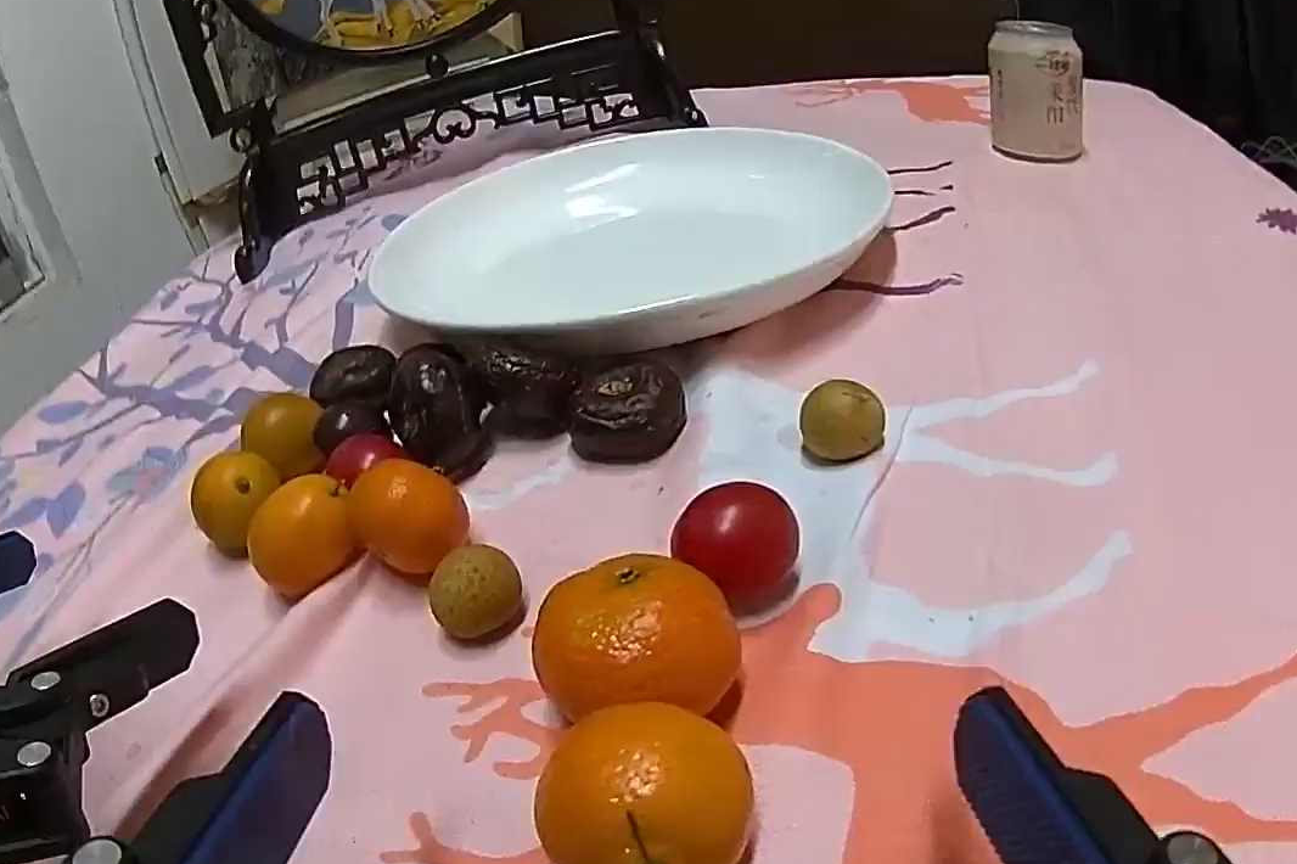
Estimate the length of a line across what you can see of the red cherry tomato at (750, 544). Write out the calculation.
Actual span ≈ 3.0 cm
Opposite edges: (694, 498), (789, 577)
Span in pixels = √((789 − 694)² + (577 − 498)²) = 124 px
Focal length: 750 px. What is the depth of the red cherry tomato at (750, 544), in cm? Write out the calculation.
Distance from the camera = focal length × actual span ÷ span in pixels = 750 × 3.0 ÷ 124 = 18.1 cm
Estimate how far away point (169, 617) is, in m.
0.15
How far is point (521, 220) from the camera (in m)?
0.42
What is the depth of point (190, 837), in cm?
6.8
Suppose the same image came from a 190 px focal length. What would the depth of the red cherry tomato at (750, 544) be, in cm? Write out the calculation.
Distance from the camera = focal length × actual span ÷ span in pixels = 190 × 3.0 ÷ 124 = 4.6 cm
